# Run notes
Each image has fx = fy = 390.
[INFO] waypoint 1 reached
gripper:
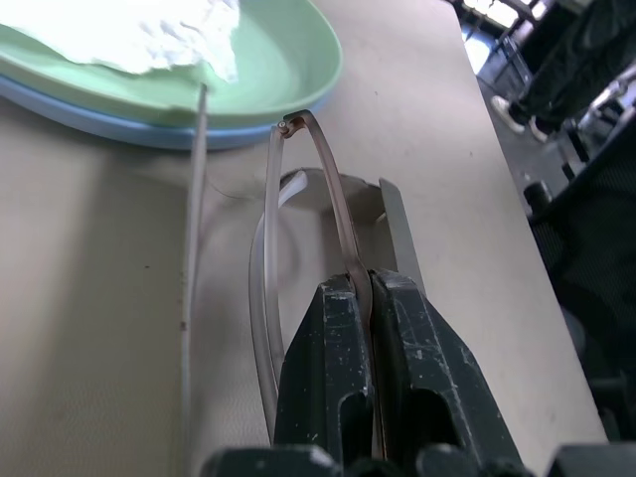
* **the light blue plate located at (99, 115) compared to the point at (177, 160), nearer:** light blue plate located at (99, 115)
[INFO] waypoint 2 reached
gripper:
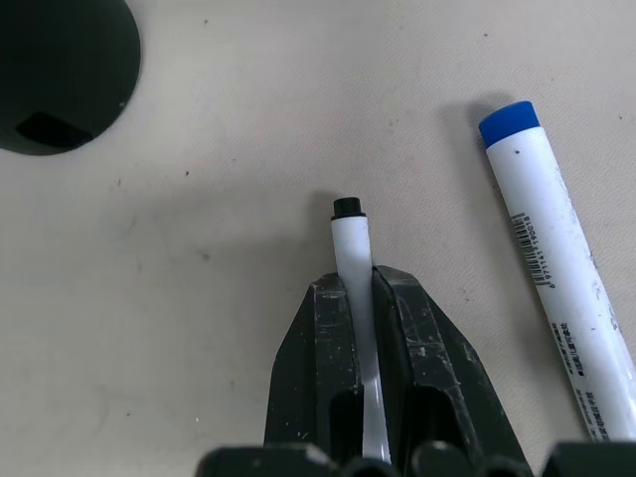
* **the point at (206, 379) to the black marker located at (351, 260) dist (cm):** 5.6
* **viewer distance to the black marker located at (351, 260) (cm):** 9.4
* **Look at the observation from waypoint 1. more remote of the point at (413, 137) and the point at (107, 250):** point at (413, 137)
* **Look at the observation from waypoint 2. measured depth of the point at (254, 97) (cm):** 11.8
